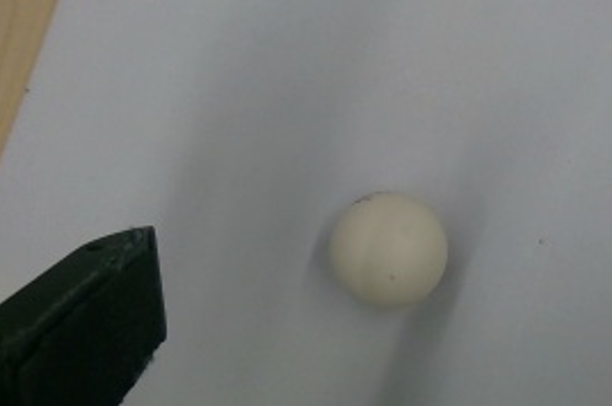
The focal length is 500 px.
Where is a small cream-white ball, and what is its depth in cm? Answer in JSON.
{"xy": [389, 249], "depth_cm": 15.9}
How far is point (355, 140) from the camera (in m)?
0.203
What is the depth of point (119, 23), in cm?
23.6
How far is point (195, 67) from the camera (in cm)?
22.3
